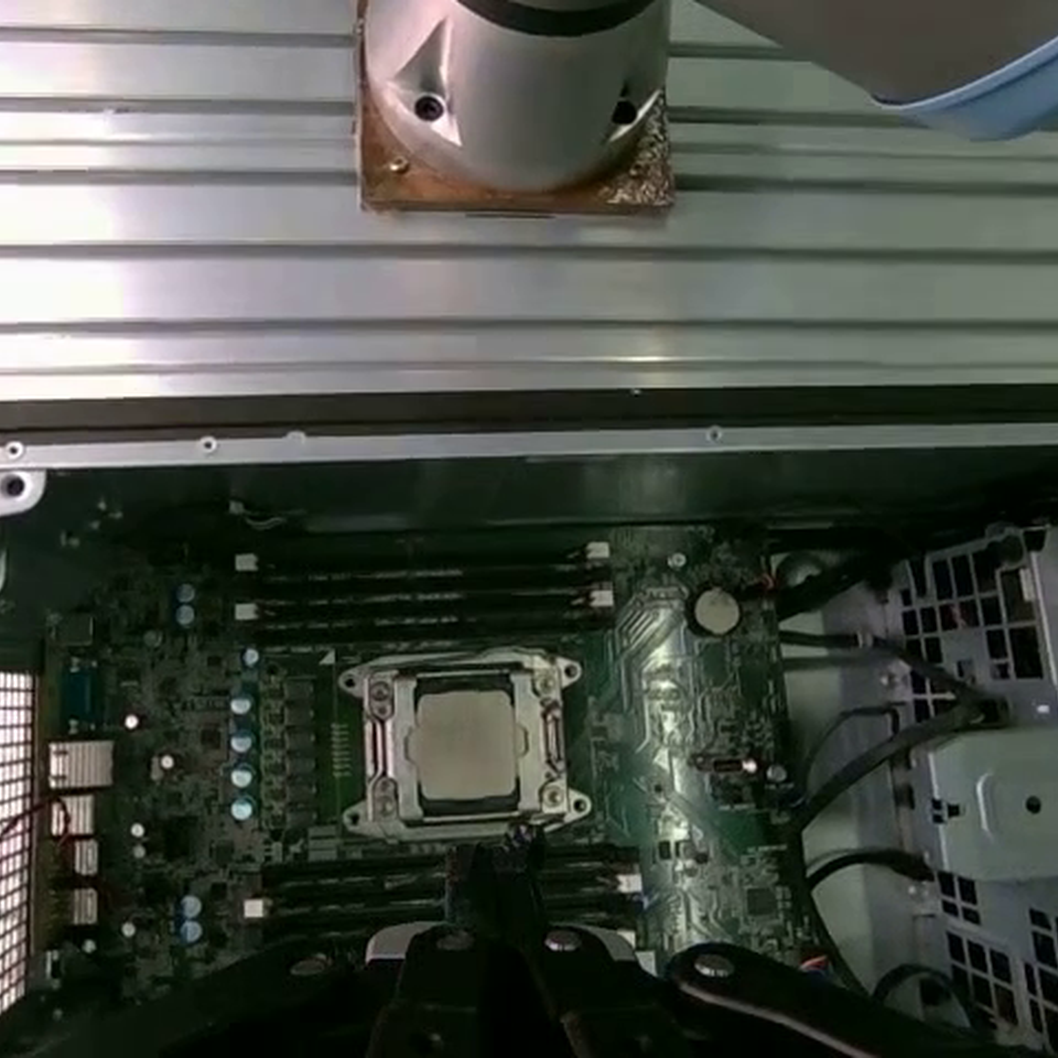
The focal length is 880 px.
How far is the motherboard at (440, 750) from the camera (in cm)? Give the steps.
Real size ≈ 30.4 cm
Opposite edges: (49, 774), (786, 729)
Size in pixels = sqrt((786 - 49)^2 + (774 - 729)^2) = 738 px
Depth = focal length * real size / size in pixels = 880 * 30.4 / 738 = 36.2 cm
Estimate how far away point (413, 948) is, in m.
0.113
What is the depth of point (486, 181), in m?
0.430
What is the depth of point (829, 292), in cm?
45.2
